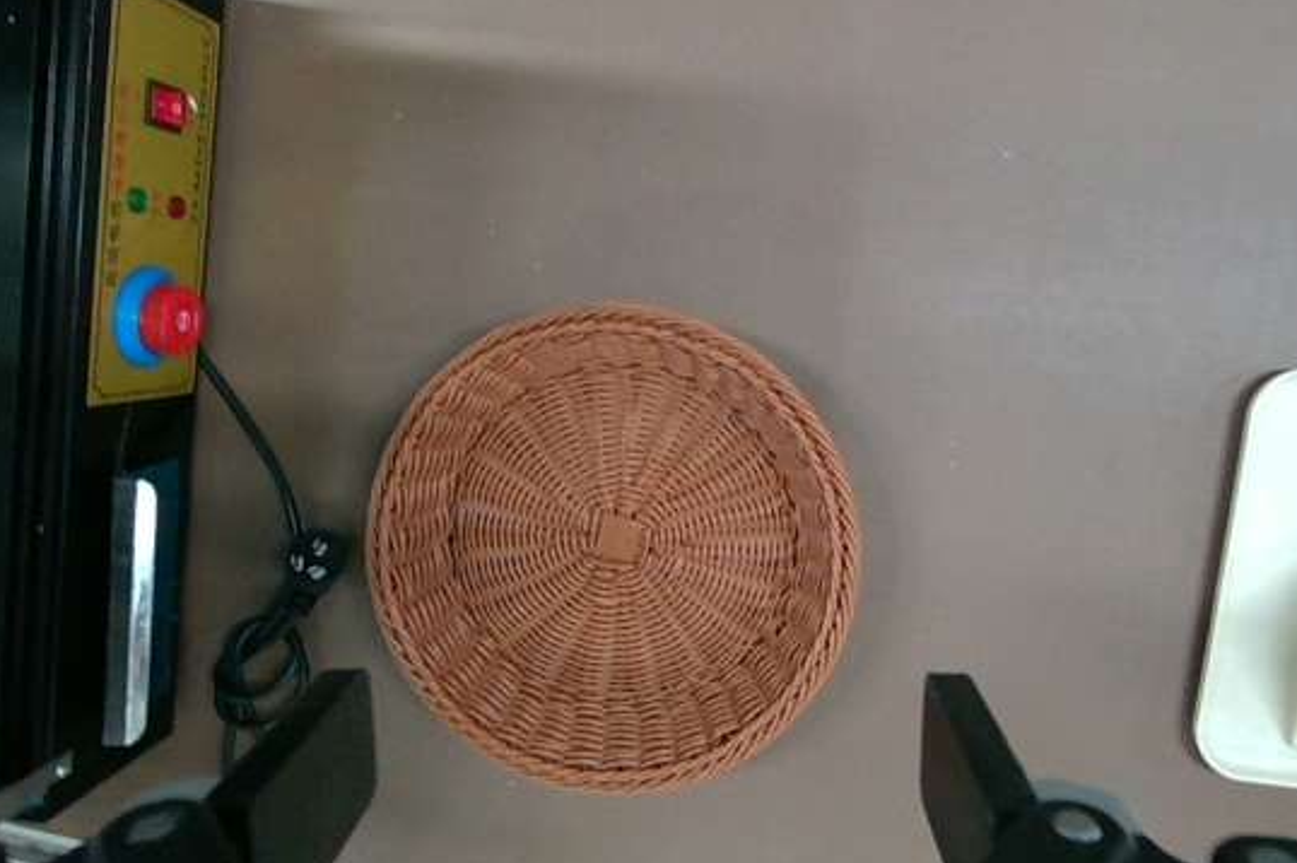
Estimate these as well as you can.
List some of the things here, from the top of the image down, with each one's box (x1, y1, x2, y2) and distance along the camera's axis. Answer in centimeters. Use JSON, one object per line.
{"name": "round wicker basket", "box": [366, 304, 861, 793], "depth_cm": 58.6}
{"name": "black cable connector", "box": [195, 350, 350, 774], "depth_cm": 61.6}
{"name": "black power plug", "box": [284, 528, 347, 607], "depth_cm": 58.3}

